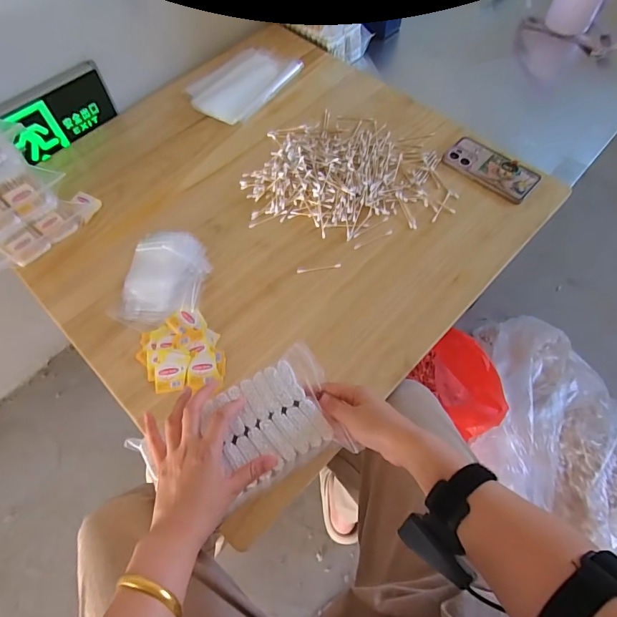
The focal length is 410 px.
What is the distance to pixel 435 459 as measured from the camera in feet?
1.249

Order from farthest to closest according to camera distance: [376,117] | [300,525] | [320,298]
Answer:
[300,525]
[376,117]
[320,298]

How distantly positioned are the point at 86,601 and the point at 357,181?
688 mm

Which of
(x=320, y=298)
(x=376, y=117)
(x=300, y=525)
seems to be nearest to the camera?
(x=320, y=298)

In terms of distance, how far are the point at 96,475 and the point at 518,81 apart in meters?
1.485

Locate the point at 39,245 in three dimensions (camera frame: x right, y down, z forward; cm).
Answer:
(-44.1, -10.3, 67.1)

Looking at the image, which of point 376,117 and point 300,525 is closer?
point 376,117

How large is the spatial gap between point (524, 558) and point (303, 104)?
80.8 centimetres

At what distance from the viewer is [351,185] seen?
0.709 m

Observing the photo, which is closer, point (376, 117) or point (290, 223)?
point (290, 223)

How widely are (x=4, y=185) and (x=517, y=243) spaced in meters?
0.773

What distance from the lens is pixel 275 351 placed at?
1.977 ft

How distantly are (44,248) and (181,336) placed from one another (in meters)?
0.296

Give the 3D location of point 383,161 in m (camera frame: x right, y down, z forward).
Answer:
(0.136, -0.268, 0.745)

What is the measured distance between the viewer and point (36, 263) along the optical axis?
2.220 feet

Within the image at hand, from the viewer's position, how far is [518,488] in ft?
2.242

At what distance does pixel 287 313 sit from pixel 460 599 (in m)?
0.404

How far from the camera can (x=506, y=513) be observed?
1.067 ft

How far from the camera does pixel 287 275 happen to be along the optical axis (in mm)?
659

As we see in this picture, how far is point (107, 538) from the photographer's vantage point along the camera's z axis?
48.7 cm

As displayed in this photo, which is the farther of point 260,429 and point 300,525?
point 300,525

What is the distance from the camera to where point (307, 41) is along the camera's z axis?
0.917m

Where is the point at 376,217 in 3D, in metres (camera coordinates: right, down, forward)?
(0.115, -0.154, 0.694)
